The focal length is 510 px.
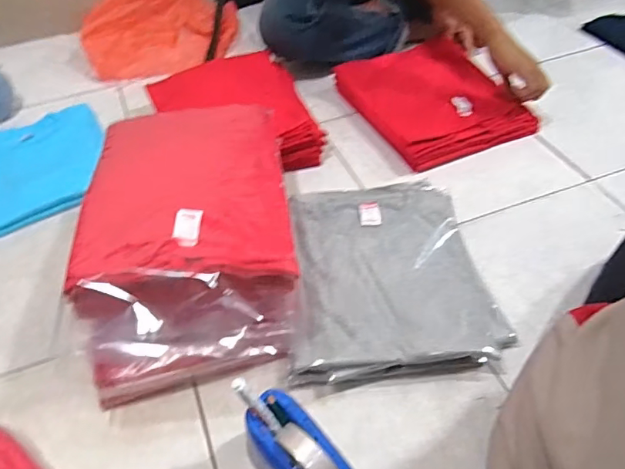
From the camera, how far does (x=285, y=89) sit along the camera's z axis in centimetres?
112.6

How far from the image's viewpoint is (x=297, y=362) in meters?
0.707

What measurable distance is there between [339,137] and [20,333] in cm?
71.2

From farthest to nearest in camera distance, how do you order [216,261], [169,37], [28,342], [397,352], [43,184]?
[169,37] → [43,184] → [28,342] → [397,352] → [216,261]

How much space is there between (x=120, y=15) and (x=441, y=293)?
1.117m

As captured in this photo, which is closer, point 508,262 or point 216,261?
point 216,261

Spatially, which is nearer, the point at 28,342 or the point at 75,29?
the point at 28,342

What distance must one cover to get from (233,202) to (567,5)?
1338 mm

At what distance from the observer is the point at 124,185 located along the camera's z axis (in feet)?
2.264

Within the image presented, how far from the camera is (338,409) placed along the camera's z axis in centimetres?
69.0

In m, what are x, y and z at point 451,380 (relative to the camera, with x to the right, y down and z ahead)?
(0.188, 0.198, 0.704)

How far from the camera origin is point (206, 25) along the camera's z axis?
4.543 ft

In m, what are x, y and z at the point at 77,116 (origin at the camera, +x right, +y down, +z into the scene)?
(-0.544, -0.274, 1.158)

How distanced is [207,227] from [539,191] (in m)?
0.642

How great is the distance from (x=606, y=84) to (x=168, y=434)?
121.9cm

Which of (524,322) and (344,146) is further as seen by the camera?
(344,146)

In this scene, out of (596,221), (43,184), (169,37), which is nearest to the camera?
(596,221)

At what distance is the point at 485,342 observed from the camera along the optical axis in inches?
28.25

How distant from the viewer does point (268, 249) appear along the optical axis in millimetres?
617

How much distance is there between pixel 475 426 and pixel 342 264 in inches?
11.50

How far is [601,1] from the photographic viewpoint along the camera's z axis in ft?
4.850

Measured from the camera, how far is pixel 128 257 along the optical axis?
1.958ft

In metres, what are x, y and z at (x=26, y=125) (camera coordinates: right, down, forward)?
(-0.661, -0.252, 1.152)
